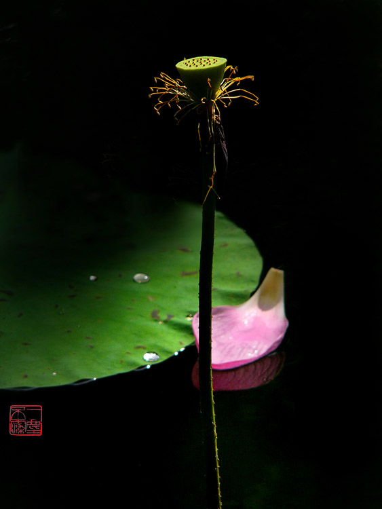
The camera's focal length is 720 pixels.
<question>Determine the physical width of the lotus seed pod at pixel <202, 74>. No need to be exact. Don't use digits.</question>
<answer>four centimetres</answer>
<question>How far is the lotus seed pod at pixel <202, 74> from me, looking through this camera? No need to be exact. Don't use digits.</question>
<answer>fifty-eight centimetres</answer>
